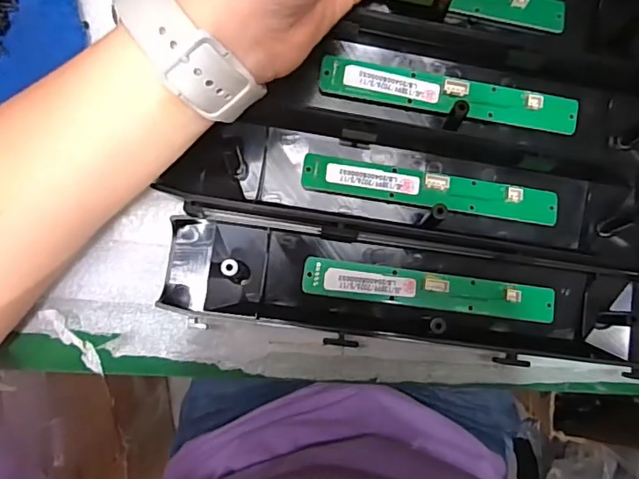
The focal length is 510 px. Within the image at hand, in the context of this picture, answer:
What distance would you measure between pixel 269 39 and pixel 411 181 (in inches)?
4.29

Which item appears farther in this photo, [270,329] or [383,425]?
[383,425]

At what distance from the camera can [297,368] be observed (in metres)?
0.291

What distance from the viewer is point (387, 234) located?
0.264 metres

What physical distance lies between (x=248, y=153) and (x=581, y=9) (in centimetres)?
19.6

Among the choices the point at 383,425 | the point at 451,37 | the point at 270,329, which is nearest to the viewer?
the point at 451,37

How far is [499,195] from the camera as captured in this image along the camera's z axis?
269 mm

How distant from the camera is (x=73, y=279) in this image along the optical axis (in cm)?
28.3

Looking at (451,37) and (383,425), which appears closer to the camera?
(451,37)

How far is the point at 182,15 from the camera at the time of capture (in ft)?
0.607

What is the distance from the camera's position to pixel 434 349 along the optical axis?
0.290 m

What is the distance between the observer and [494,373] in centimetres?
29.3

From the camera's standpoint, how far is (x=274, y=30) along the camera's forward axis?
19.3 cm

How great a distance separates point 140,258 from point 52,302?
55 millimetres

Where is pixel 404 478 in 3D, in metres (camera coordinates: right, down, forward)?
(0.053, 0.149, 0.312)

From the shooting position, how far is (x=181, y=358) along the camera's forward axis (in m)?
0.293

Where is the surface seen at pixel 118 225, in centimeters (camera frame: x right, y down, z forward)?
(-10.3, -0.7, 28.0)

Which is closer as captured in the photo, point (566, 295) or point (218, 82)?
point (218, 82)

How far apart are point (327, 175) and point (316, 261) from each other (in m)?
0.046

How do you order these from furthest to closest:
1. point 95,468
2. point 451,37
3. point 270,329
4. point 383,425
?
1. point 95,468
2. point 383,425
3. point 270,329
4. point 451,37

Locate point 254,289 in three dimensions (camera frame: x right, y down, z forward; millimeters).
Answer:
(-34, 27, 281)

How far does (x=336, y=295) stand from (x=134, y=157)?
0.120 m

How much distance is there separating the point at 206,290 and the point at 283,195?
6.4cm
